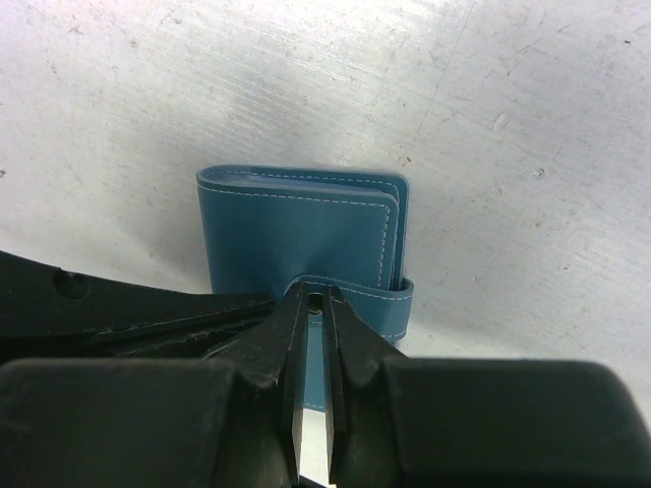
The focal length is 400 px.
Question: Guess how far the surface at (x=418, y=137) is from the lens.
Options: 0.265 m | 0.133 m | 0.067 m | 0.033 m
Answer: 0.133 m

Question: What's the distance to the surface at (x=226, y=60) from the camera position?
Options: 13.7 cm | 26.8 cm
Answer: 13.7 cm

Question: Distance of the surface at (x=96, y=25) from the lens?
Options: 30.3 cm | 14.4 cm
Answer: 14.4 cm

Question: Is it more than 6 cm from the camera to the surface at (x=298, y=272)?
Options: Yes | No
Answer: Yes

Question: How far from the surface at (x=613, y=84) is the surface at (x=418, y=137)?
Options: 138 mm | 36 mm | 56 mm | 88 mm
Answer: 56 mm

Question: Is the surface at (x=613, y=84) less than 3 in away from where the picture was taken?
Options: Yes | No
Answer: No

